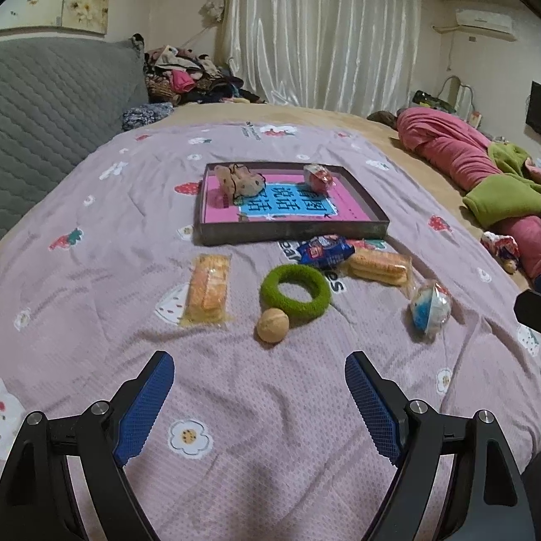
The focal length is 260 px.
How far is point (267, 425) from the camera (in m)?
0.184
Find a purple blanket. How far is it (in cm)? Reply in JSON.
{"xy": [260, 446], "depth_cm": 17.3}
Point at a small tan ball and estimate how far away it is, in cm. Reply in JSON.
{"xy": [274, 322], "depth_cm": 24.2}
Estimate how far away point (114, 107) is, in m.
0.838
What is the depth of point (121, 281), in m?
0.283
